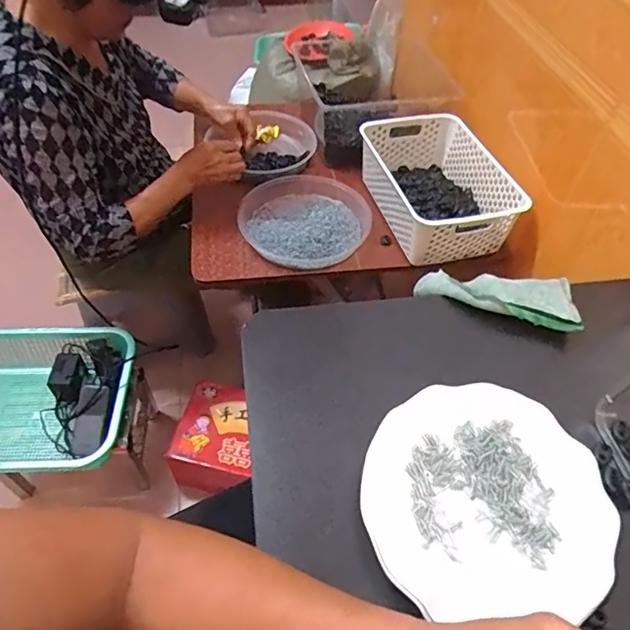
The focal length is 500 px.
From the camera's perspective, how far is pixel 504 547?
0.379m

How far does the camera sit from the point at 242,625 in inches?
11.94

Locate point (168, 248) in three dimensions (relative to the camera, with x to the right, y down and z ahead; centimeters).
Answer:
(-31.8, -14.5, 109.8)

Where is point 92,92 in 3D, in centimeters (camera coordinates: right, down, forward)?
(-40.0, -40.0, 90.7)

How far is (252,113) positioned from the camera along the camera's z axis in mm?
1150

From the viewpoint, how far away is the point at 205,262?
0.933 m

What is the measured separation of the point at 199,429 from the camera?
44.44 inches

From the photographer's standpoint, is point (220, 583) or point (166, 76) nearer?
point (220, 583)

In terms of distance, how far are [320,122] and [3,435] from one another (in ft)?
3.033

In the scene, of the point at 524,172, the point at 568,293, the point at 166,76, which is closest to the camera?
the point at 568,293

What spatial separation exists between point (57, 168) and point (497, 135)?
0.899 m

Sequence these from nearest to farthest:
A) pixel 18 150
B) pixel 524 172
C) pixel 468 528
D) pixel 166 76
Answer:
pixel 468 528, pixel 18 150, pixel 524 172, pixel 166 76

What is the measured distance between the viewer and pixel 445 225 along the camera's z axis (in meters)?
0.816

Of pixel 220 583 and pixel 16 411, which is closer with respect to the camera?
pixel 220 583

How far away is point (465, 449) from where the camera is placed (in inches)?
16.63

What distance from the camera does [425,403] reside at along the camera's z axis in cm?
43.2

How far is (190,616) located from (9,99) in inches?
32.49

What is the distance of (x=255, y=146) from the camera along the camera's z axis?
1.166m

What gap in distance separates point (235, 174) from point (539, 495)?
77.7 centimetres

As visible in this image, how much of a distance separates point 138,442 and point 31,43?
872 mm

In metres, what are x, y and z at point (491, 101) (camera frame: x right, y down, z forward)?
(0.388, -0.467, 1.106)

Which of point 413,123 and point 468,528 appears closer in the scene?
point 468,528

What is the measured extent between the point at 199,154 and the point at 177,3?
23.0 centimetres
